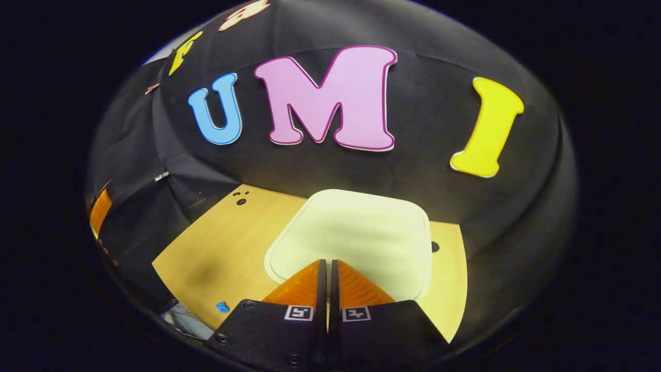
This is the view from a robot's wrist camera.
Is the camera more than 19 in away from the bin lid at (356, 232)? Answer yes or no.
No
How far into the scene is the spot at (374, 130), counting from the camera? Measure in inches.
13.7
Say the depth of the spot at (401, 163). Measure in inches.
15.4
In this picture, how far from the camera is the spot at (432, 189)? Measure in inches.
16.4
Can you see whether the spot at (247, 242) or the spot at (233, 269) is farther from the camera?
spot at (247, 242)
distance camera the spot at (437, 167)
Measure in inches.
14.0
